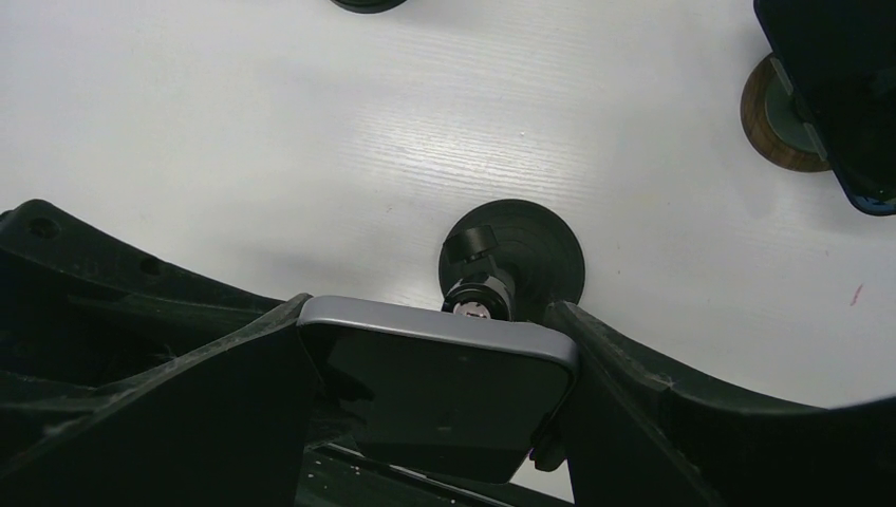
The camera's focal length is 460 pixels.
the black base plate @ (536, 254) depth estimate ... 34.6cm
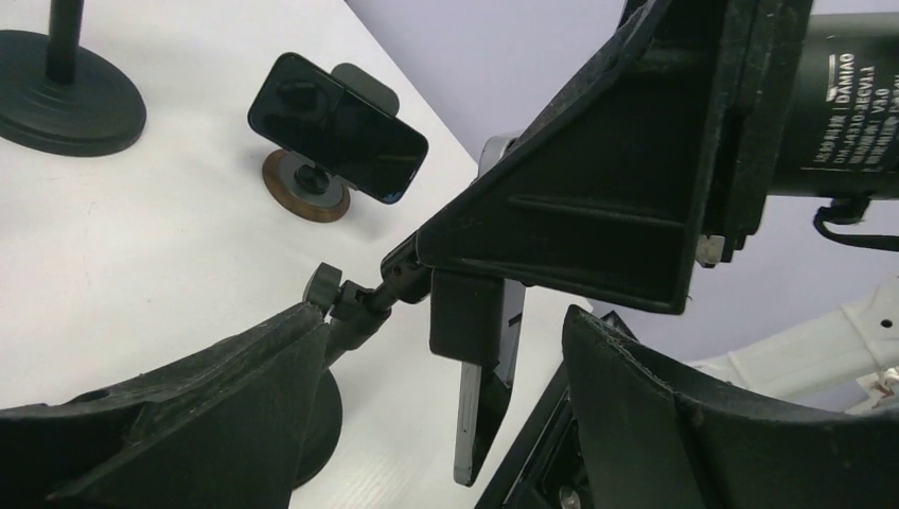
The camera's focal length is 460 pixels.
the black base plate @ (322, 432) depth estimate ... 32.6cm
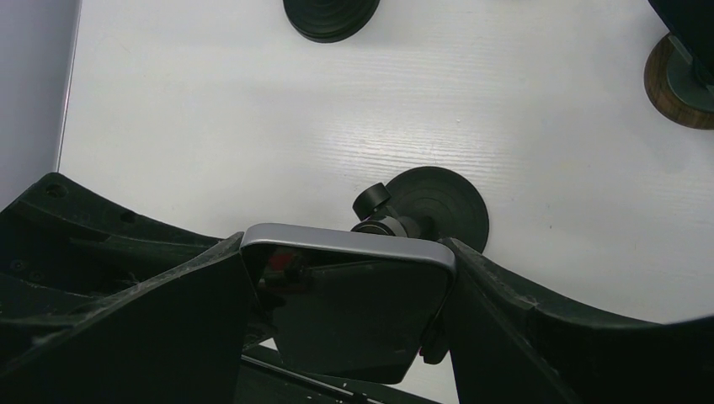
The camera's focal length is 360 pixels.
the black base plate @ (432, 193) depth estimate ... 35.2cm
